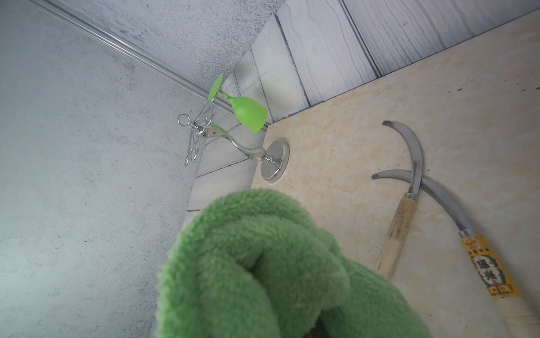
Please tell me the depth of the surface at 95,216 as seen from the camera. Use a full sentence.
The surface at 95,216 sits 587 millimeters from the camera.
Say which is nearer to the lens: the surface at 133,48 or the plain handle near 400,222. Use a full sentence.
In the depth comparison of the surface at 133,48 and the plain handle near 400,222, the closer one is the plain handle near 400,222.
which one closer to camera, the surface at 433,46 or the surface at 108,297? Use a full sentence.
Between the surface at 433,46 and the surface at 108,297, the one that comes first in depth is the surface at 433,46.
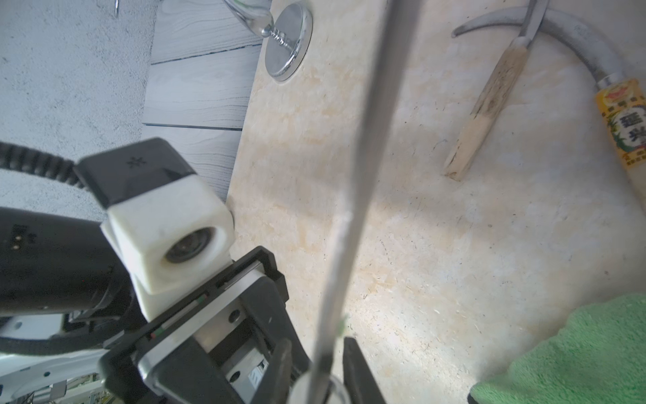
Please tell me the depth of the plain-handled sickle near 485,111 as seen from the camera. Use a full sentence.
The plain-handled sickle near 485,111 sits 224 millimeters from the camera.
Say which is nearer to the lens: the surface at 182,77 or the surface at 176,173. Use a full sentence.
In the depth comparison of the surface at 182,77 and the surface at 176,173, the closer one is the surface at 176,173.
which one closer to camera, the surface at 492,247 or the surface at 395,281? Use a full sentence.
Between the surface at 492,247 and the surface at 395,281, the one that comes first in depth is the surface at 492,247.
